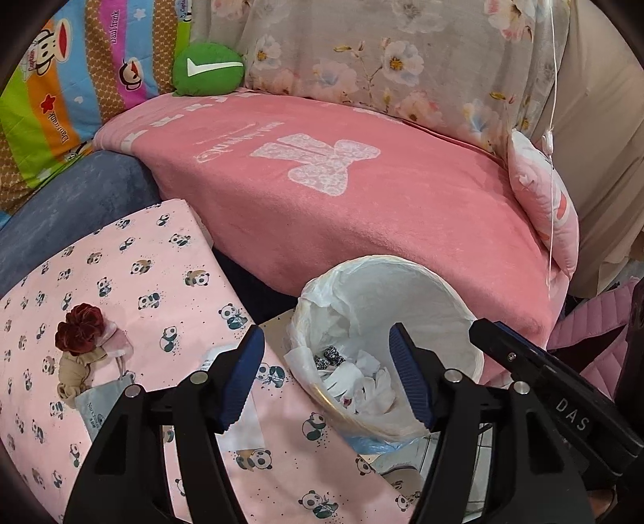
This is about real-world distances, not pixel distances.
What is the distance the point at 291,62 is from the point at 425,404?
1127 millimetres

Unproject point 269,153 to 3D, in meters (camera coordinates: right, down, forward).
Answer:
(-0.115, -0.219, 0.450)

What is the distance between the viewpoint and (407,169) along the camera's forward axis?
503mm

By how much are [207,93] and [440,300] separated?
1.17 meters

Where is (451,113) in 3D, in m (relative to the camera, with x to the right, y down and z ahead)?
(0.432, -0.527, 0.672)

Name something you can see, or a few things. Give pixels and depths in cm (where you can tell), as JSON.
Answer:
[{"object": "pale printed packet", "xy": [97, 407]}, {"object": "dark red scrunchie", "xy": [81, 327]}, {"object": "pink blanket", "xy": [362, 210], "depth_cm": 37.6}, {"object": "trash bin", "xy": [403, 290], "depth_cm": 38.0}, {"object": "panda-print sheet", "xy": [133, 278], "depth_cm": 26.8}]

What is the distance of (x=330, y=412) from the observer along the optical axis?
8.34 inches

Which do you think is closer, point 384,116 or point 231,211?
point 231,211

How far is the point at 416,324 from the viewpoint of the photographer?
39.4cm

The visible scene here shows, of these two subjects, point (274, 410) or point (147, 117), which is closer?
point (274, 410)

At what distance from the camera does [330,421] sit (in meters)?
0.21

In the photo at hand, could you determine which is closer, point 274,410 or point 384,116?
point 274,410

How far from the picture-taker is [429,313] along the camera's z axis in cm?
36.7

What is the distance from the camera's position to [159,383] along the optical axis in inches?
7.66

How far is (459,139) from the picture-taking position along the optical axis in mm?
730

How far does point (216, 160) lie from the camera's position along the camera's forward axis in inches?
16.48

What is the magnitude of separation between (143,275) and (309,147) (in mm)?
410

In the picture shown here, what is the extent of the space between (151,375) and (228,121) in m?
0.65
